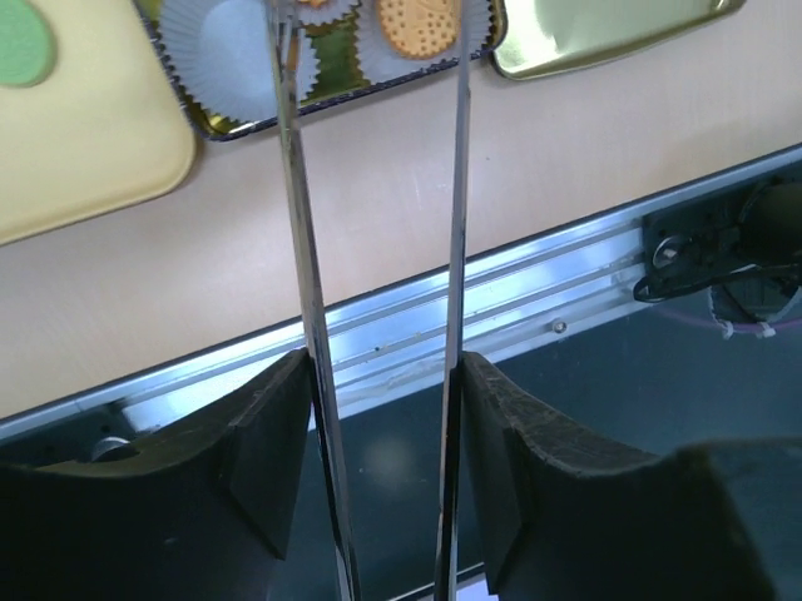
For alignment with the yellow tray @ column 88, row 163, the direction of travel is left.
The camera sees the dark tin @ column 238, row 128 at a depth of 0.26 m.
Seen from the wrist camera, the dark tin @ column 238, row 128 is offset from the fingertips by 0.08 m left.
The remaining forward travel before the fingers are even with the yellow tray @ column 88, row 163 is 0.16 m.
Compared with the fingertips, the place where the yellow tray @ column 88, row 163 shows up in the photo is higher.
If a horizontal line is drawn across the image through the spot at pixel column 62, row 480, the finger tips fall above it.
